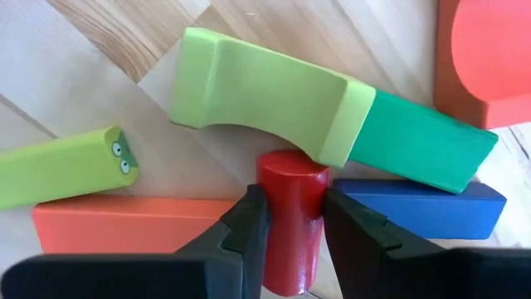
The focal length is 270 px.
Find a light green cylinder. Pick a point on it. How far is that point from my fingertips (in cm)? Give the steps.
Where the fingertips would meet: pixel (296, 197), depth ≈ 10.9 cm
Light green cylinder: pixel (62, 174), depth ≈ 10.3 cm
Ahead = object depth − fingertip depth = 10.3 − 10.9 = -0.6 cm
Right of the fingertips ≈ -9.1 cm
Down from the fingertips ≈ -1.0 cm
Distance = √(ahead² + right² + down²) = √((-0.6)² + (-9.1)² + (-1.0)²) = 9.2 cm
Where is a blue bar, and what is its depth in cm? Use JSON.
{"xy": [423, 208], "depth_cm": 10.7}
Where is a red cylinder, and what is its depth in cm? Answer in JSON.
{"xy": [290, 178], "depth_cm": 9.1}
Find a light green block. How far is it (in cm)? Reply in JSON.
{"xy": [257, 95], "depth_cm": 8.2}
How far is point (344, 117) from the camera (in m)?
0.079
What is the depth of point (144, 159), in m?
0.115
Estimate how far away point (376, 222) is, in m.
0.073
